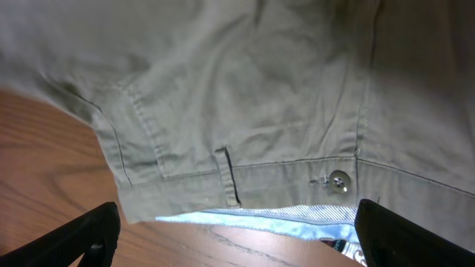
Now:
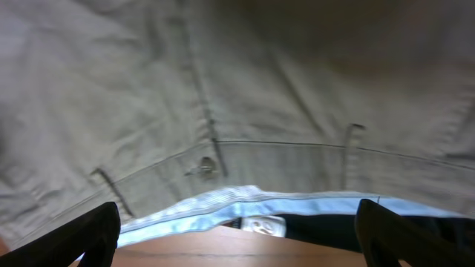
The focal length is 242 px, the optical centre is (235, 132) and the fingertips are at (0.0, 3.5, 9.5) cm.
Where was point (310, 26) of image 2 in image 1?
out of view
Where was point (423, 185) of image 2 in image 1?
out of view
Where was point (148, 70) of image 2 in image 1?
[315, 70]
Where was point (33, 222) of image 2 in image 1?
[147, 175]
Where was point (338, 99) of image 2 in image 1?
out of view
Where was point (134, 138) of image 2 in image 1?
[273, 131]
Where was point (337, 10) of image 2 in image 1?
out of view
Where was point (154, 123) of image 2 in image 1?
[299, 122]
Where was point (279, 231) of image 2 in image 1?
out of view
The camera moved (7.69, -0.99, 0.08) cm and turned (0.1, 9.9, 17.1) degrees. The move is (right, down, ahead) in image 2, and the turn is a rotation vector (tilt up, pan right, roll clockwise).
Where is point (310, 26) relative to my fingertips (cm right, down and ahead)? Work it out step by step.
Match in image 1: out of view, so can't triangulate
Estimated depth ≈ 16.8 cm
Right of the camera = (x - centre x) * depth / focal length = (310 - 235) * 16.8 / 242 = 5.2 cm
Down from the camera = (y - centre y) * depth / focal length = (26 - 132) * 16.8 / 242 = -7.4 cm
Offset = (right, down, depth) - fingertips = (5.2, -7.4, 16.8) - (0.0, 3.5, 9.5) = (5.2, -10.9, 7.3) cm
Would the fingertips close on that exact spot? no
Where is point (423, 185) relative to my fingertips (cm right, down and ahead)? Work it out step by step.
Match in image 1: out of view, so can't triangulate
Estimated depth ≈ 19.6 cm
Right of the camera ≈ 15.5 cm
Down from the camera ≈ 4.4 cm
Offset = (right, down, depth) - fingertips = (15.5, 4.4, 19.6) - (0.0, 3.5, 9.5) = (15.5, 0.9, 10.1) cm
Would the fingertips close on that exact spot? no
